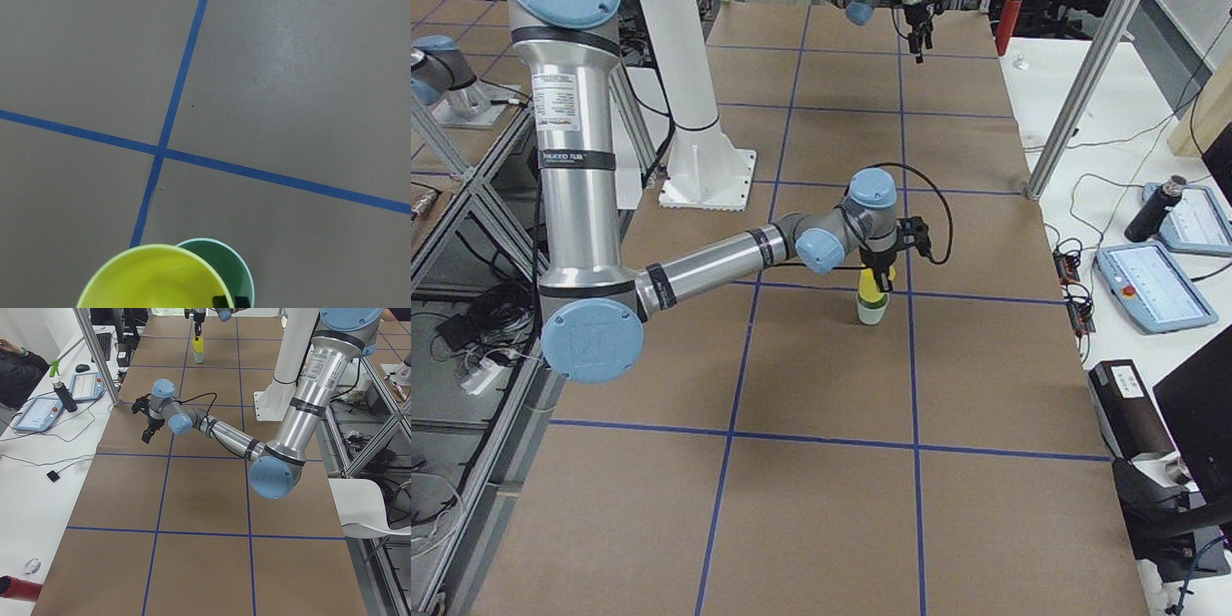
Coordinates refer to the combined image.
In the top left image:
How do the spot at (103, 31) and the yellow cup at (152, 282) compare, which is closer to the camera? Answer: the yellow cup at (152, 282)
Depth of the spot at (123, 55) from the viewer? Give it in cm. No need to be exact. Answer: 34 cm
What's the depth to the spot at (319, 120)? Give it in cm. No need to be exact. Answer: 32 cm
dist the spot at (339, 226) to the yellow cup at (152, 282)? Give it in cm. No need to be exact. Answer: 20 cm
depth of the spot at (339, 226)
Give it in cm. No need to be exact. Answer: 30 cm
